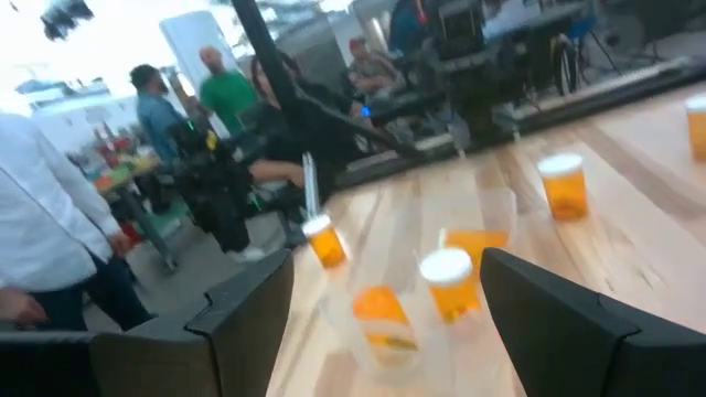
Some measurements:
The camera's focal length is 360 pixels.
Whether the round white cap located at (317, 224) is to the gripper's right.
no
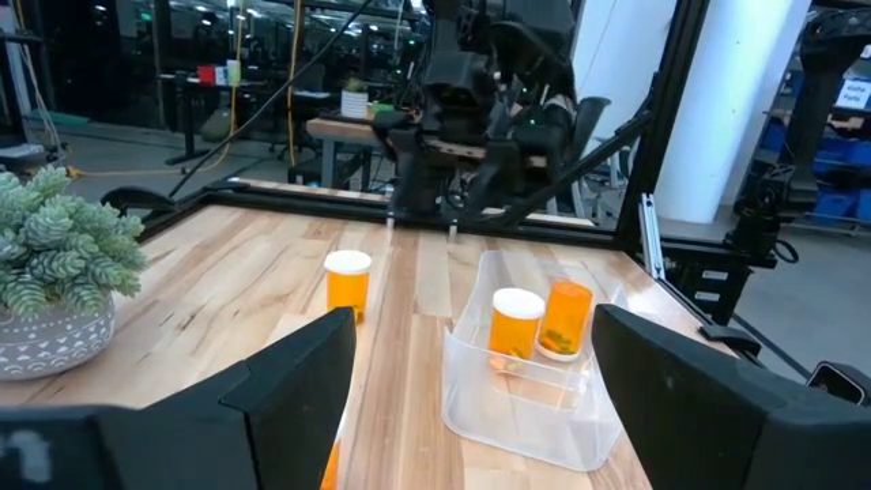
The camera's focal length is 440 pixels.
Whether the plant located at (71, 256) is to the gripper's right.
no
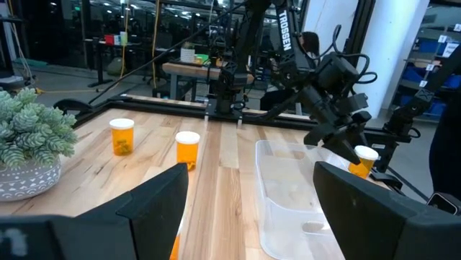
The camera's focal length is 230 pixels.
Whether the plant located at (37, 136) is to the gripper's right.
no
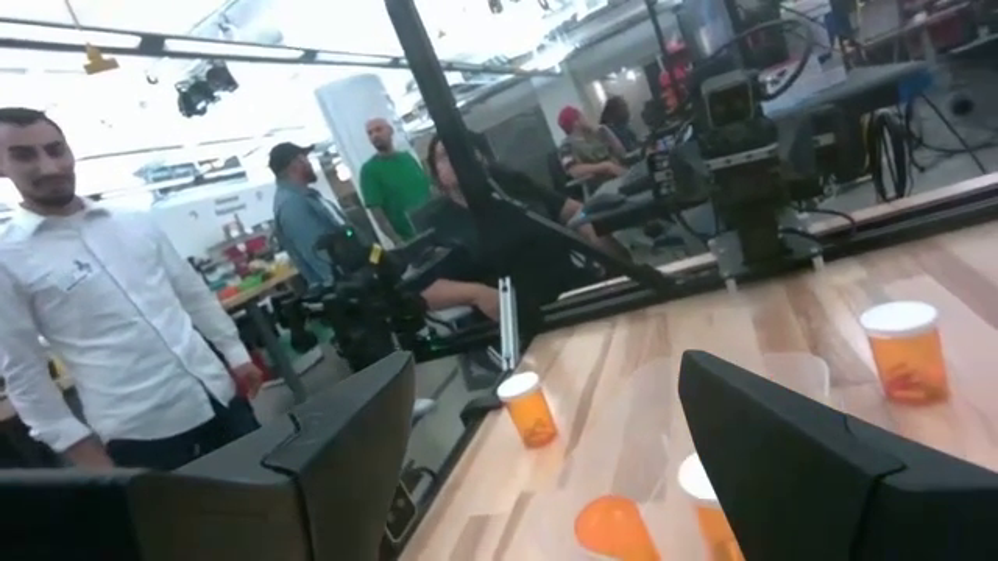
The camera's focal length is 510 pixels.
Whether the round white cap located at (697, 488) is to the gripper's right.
yes
